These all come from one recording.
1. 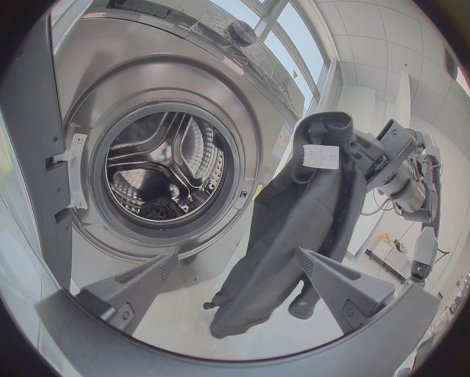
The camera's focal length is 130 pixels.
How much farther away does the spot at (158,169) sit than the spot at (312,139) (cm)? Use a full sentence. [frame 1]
Along the optical axis, the spot at (158,169) is offset behind the spot at (312,139) by 36 centimetres.

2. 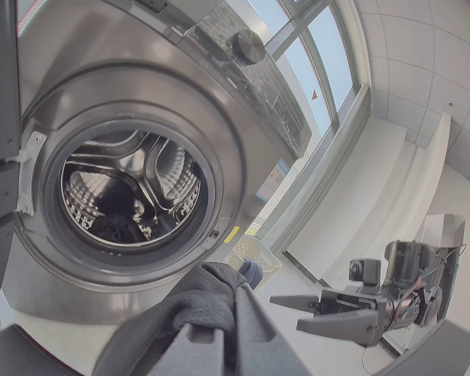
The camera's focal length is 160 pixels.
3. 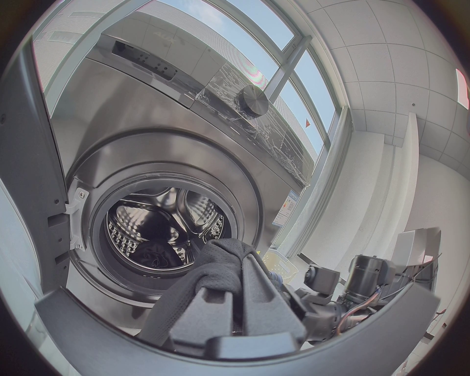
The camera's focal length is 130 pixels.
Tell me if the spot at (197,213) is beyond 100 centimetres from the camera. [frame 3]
No

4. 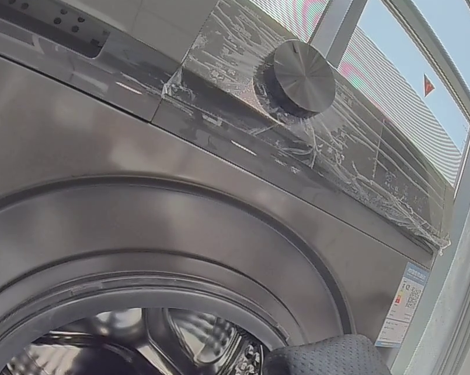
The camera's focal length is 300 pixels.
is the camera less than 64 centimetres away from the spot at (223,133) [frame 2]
Yes

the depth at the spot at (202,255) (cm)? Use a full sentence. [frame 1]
Measured from the camera, the spot at (202,255) is 39 centimetres away.

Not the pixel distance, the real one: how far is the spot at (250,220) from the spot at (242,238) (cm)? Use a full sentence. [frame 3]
Taking depth into account, the spot at (250,220) and the spot at (242,238) are 5 centimetres apart.

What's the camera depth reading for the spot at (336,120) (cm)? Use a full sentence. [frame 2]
Measured from the camera, the spot at (336,120) is 194 centimetres away.

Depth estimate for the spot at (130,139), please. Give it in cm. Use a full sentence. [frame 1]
Along the camera's viewing axis, the spot at (130,139) is 35 centimetres out.

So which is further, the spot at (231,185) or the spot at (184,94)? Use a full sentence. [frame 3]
Between the spot at (231,185) and the spot at (184,94), the more distant from the lens is the spot at (231,185).

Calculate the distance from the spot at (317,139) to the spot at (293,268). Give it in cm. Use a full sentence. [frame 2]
Going straight from the spot at (317,139) to the spot at (293,268) covers 186 centimetres.

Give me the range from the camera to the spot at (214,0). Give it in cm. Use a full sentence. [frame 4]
The spot at (214,0) sits 20 centimetres from the camera.

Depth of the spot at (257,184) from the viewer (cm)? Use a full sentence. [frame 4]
The camera is separated from the spot at (257,184) by 22 centimetres.

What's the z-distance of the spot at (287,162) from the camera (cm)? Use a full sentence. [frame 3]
The spot at (287,162) lies at roughly 28 centimetres from the camera.

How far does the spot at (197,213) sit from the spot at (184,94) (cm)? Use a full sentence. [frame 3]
From the spot at (184,94) to the spot at (197,213) it is 50 centimetres.

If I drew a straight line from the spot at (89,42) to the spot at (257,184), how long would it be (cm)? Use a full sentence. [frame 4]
From the spot at (89,42) to the spot at (257,184) it is 14 centimetres.

